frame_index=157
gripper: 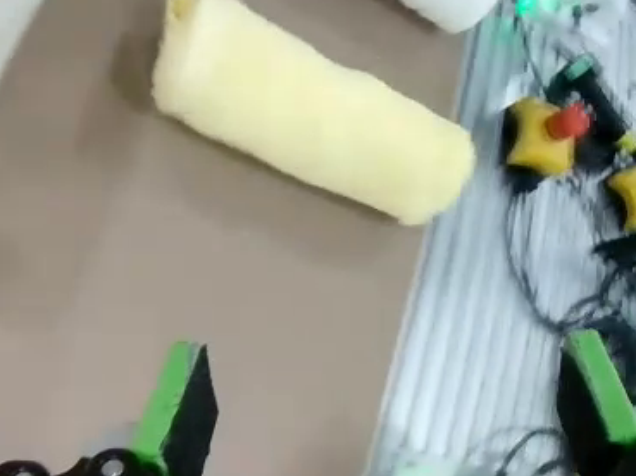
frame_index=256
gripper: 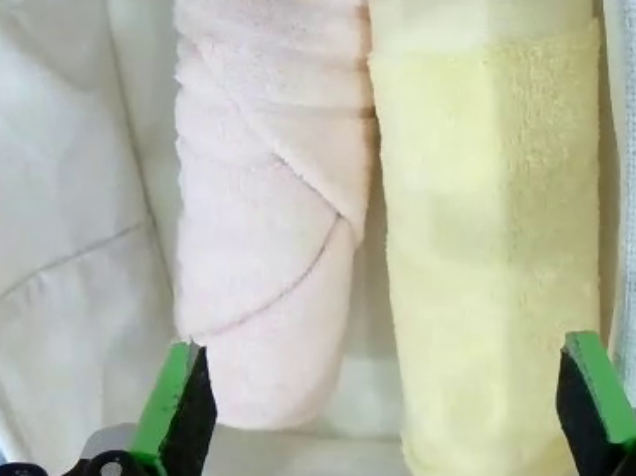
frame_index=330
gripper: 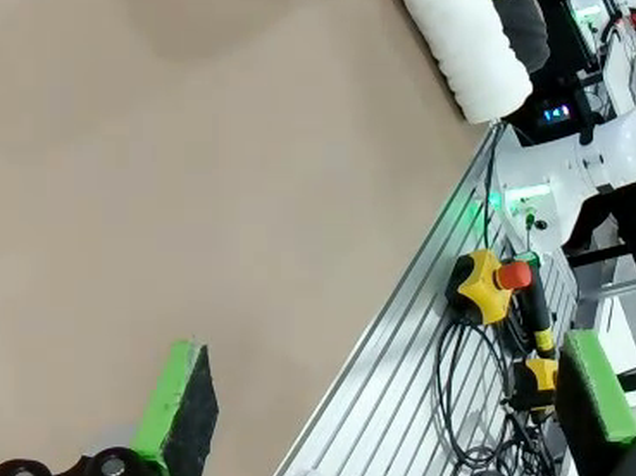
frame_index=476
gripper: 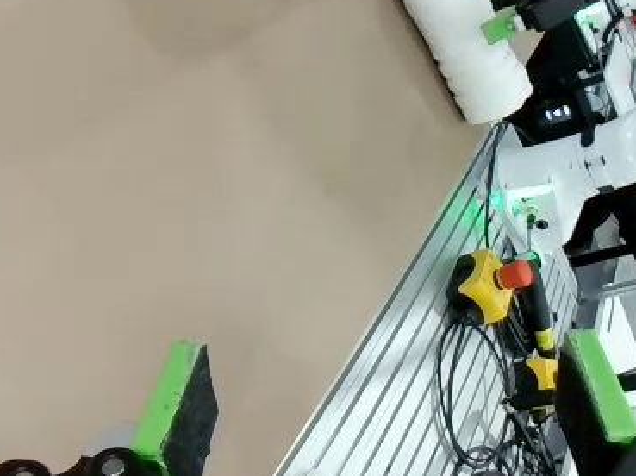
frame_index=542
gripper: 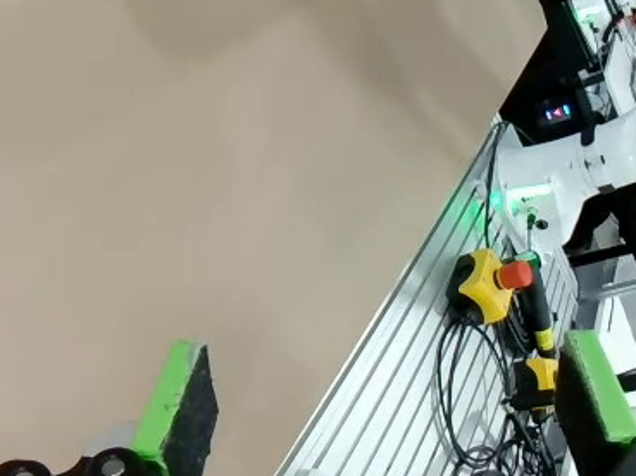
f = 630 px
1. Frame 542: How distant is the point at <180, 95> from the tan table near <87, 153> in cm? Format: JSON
{"value_cm": 8.0}
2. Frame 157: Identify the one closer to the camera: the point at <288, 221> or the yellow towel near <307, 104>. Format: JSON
{"value": "yellow towel near <307, 104>"}
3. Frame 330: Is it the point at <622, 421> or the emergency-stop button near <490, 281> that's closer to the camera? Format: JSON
{"value": "point at <622, 421>"}
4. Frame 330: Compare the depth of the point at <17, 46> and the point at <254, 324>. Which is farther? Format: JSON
{"value": "point at <254, 324>"}
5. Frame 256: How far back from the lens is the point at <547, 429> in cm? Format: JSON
{"value_cm": 21.0}
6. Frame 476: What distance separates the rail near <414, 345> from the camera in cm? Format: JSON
{"value_cm": 75.2}
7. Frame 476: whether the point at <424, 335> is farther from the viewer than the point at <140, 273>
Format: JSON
{"value": true}
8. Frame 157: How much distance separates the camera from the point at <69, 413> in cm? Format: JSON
{"value_cm": 32.6}
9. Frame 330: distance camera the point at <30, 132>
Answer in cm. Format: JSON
{"value_cm": 28.8}
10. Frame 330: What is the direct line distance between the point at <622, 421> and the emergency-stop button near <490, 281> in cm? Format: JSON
{"value_cm": 73.1}
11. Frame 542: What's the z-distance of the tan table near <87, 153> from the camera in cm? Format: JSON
{"value_cm": 31.1}
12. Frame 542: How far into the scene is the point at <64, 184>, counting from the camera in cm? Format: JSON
{"value_cm": 29.7}
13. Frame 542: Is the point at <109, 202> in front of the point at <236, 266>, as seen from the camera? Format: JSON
{"value": true}
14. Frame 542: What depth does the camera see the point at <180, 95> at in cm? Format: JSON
{"value_cm": 36.8}
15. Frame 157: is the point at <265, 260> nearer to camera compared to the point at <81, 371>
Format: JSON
{"value": false}
